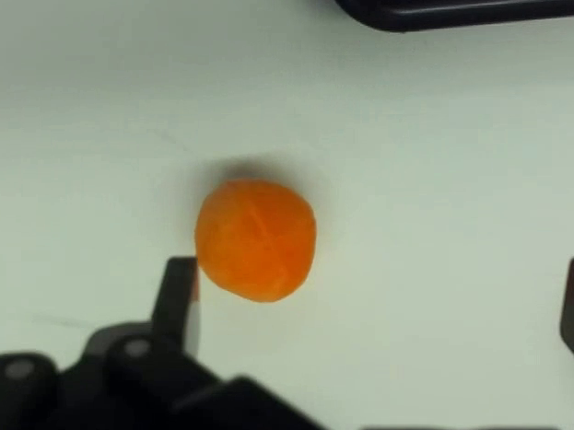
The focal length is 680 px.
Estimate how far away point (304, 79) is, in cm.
32.2
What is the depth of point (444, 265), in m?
0.339
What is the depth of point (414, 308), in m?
0.343
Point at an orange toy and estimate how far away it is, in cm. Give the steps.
Location: (256, 219)
Edge pixels: (197, 219), (312, 258)
Size in the image = sqrt((312 - 197)^2 + (258 - 219)^2) = 121 px
Actual size: about 5.5 cm
Depth = focal length * actual size / size in the image = 680 * 5.5 / 121 = 30.9 cm
